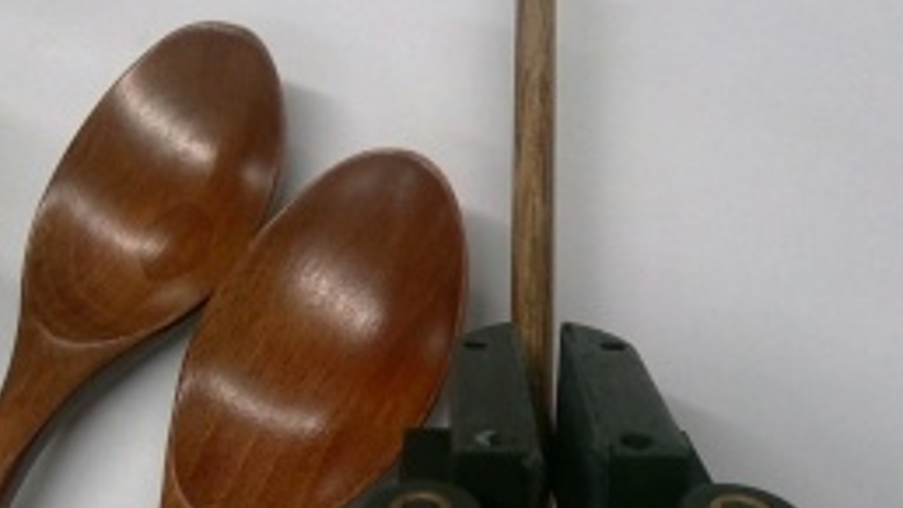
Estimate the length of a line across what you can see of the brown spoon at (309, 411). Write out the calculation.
Real size ≈ 3.9 cm
Edges: (196, 329), (387, 467)
Size in pixels = √((387 - 196)² + (467 - 329)²) = 236 px
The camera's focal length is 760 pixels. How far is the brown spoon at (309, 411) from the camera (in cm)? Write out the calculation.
Depth = focal length · real size / size in pixels = 760 · 3.9 / 236 = 12.6 cm
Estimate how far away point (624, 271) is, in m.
0.141
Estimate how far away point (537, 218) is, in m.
0.108
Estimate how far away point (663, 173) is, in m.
0.150
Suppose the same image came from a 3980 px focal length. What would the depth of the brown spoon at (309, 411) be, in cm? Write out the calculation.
Depth = focal length · real size / size in pixels = 3980 · 3.9 / 236 = 65.8 cm
